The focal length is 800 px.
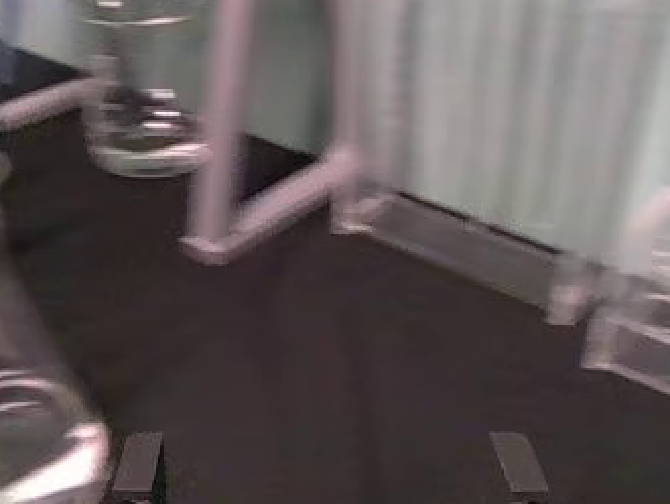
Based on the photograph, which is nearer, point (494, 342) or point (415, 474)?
point (415, 474)

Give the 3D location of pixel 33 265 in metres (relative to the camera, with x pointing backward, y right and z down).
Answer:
(-0.475, -0.183, 0.008)

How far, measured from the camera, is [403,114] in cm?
53.9

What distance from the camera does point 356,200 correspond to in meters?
0.518

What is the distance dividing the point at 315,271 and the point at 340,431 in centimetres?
13.1

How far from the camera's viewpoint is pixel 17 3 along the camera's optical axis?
2.605 feet

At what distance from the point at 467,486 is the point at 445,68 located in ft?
0.880

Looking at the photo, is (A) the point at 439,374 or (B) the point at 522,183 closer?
(A) the point at 439,374

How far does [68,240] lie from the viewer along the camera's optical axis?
501 millimetres

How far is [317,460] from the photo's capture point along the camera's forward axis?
35.3cm

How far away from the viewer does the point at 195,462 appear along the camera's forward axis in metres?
0.350

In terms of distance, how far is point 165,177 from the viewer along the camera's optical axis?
22.87 inches

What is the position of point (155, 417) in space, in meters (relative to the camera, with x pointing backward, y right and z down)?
(-0.372, -0.084, 0.077)

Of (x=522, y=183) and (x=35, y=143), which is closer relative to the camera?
(x=522, y=183)

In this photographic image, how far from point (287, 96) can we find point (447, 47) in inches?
6.21

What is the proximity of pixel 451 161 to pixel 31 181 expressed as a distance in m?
0.300

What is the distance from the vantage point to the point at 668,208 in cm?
44.8

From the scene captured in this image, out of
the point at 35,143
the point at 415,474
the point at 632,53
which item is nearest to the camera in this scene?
the point at 415,474

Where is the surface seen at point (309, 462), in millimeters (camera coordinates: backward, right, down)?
(-353, -11, 91)

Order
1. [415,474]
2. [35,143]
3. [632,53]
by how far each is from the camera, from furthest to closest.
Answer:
[35,143] → [632,53] → [415,474]

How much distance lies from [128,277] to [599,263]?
278 mm

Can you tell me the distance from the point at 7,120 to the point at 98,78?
15.1cm

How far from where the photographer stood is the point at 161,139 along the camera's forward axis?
57.0 centimetres
